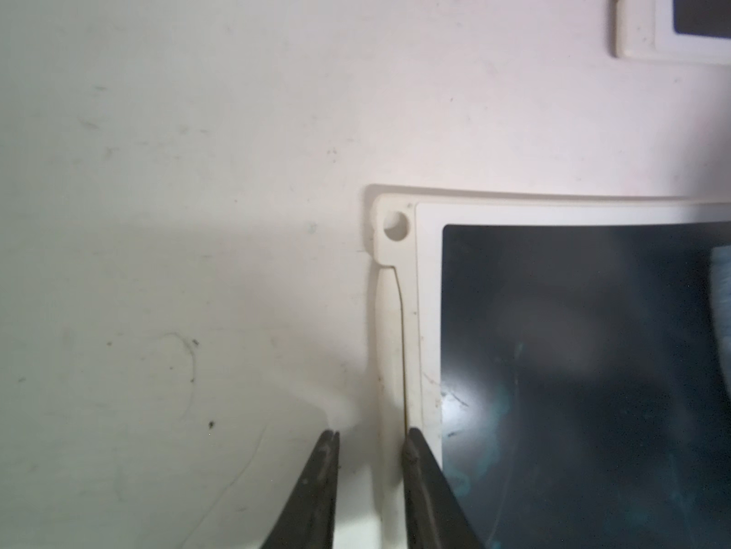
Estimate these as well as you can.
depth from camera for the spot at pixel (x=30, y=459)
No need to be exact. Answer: That's 7 centimeters.
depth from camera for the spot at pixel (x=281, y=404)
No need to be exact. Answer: That's 8 centimeters.
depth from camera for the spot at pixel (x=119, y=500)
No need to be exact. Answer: That's 8 centimeters.
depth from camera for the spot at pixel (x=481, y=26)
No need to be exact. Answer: That's 8 centimeters.
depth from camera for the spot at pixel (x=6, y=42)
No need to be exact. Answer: That's 7 centimeters.
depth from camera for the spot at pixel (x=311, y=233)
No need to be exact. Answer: That's 8 centimeters.
